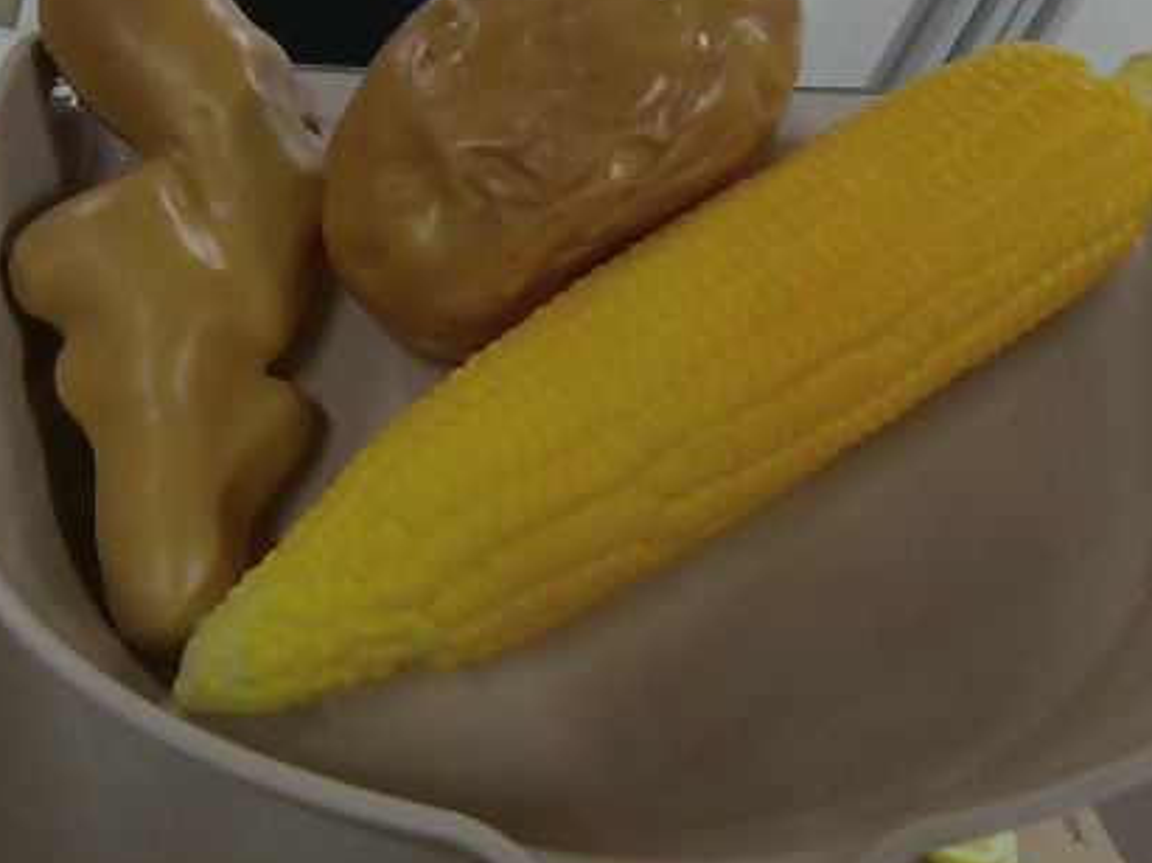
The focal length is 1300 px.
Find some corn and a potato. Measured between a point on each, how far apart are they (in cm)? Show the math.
Corn: pixel (713, 365), depth ≈ 16.2 cm
Potato: pixel (601, 74), depth ≈ 17.7 cm
Difference in the image plane ≈ 4.1 cm
Depth difference = 17.7 − 16.2 = 1.5 cm
Distance = √(difference in the image plane² + depth difference²) = √(4.1² + 1.5²) = 4.4 cm
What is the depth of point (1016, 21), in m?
0.581
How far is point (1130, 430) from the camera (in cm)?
19.1
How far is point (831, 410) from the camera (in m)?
0.168
